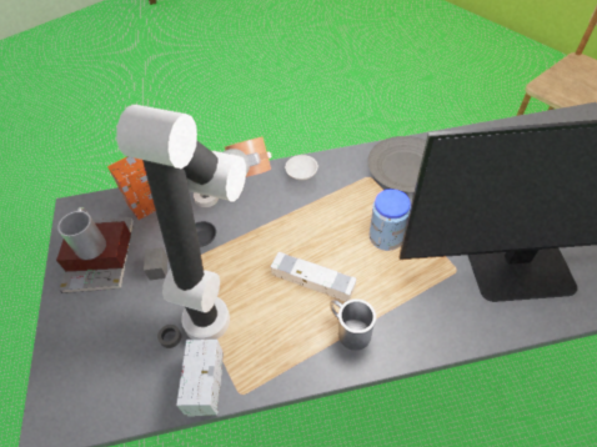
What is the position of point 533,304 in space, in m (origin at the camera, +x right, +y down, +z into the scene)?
(0.529, 0.181, 1.033)

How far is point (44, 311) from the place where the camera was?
42.29 inches

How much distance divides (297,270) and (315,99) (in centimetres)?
193.5

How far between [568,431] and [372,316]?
1.165m

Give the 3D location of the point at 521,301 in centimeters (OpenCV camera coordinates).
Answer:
(50.4, 17.6, 103.8)

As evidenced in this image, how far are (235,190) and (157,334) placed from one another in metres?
0.417

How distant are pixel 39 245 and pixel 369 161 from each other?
1.730 m

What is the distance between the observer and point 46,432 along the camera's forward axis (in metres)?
0.909

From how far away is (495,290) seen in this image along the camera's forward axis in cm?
104.7

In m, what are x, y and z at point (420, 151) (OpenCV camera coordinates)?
(0.352, -0.208, 1.332)

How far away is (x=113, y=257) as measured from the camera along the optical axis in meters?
1.080

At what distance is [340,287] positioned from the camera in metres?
1.034

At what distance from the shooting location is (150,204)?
4.000 ft

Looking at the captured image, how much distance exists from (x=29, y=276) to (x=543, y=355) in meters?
2.220

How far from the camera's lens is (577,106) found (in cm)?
143.4

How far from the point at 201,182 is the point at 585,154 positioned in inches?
25.85

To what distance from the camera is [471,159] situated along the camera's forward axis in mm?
783

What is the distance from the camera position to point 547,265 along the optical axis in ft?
3.547
